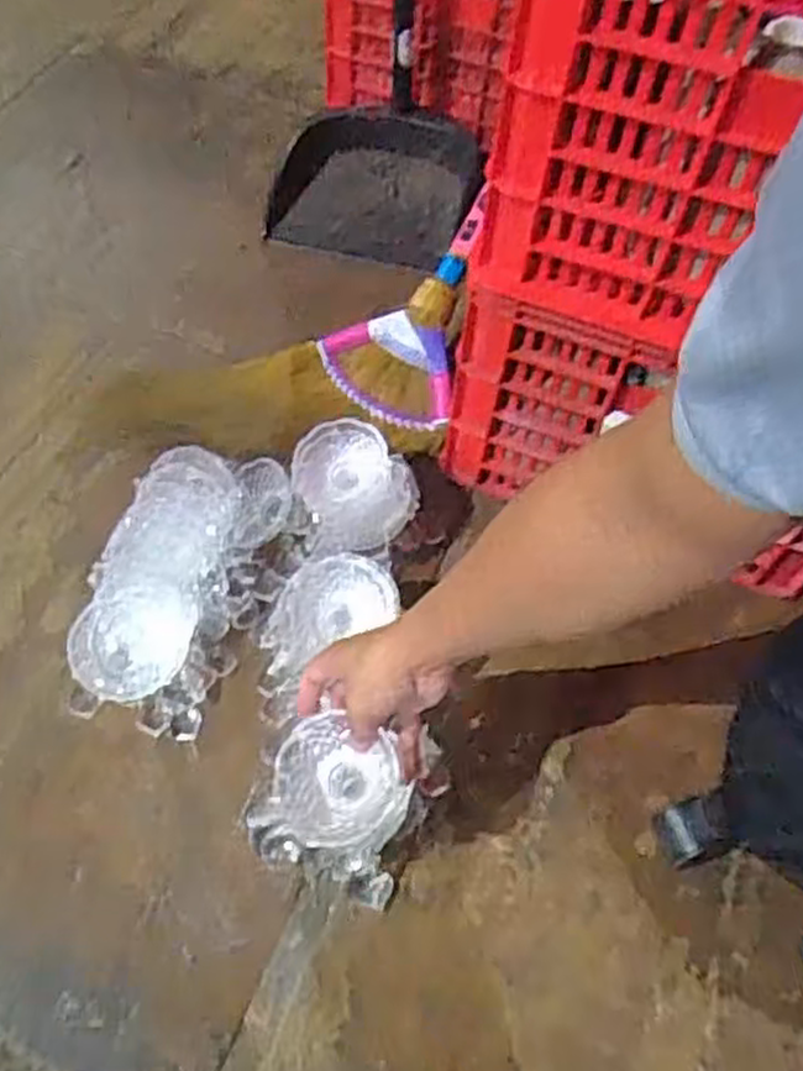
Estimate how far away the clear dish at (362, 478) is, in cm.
95.4
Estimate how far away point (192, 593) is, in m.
0.88
